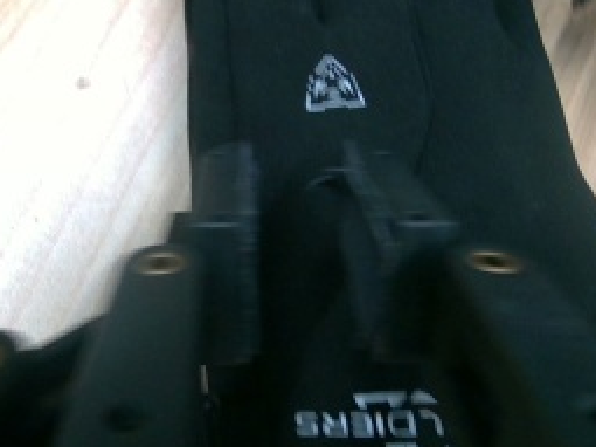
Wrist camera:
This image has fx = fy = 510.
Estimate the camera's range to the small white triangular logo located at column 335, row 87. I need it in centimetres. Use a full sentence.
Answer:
The depth at the small white triangular logo located at column 335, row 87 is 12.9 cm.
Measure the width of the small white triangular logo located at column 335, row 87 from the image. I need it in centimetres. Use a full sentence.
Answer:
The real-world width of the small white triangular logo located at column 335, row 87 is close to 1.3 cm.
